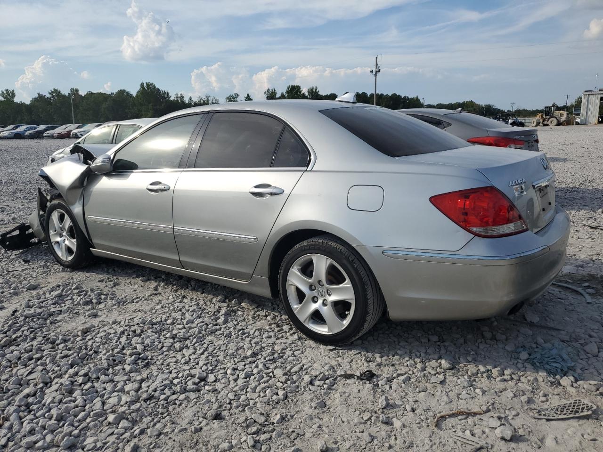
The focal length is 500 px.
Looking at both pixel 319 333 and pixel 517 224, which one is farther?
pixel 319 333

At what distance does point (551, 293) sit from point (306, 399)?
2360mm

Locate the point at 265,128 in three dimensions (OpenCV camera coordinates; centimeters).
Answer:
(-26, -71, 358)

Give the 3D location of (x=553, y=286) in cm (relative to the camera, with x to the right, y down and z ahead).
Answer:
(206, 49, 406)

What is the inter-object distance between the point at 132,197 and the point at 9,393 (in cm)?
184

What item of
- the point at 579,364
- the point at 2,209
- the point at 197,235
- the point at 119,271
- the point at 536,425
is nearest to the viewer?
the point at 536,425

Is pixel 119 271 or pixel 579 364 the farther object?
pixel 119 271

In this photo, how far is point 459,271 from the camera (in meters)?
2.68

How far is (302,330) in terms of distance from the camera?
10.8 feet

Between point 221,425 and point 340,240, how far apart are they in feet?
4.08

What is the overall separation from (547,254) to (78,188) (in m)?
4.02

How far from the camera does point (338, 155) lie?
3.14 m

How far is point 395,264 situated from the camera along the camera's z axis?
2.83 meters

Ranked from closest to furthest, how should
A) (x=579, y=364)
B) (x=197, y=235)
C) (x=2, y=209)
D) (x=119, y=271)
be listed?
(x=579, y=364), (x=197, y=235), (x=119, y=271), (x=2, y=209)

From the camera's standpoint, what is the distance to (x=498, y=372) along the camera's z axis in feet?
9.37

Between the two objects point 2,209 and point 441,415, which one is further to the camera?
point 2,209

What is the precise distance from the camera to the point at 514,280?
2.66m

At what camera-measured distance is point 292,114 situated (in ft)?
11.4

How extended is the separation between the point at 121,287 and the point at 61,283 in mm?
621

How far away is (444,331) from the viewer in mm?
3402

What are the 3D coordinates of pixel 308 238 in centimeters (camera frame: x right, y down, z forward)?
(5, 8, 325)

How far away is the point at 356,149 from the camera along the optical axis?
312cm

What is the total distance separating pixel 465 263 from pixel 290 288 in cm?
118
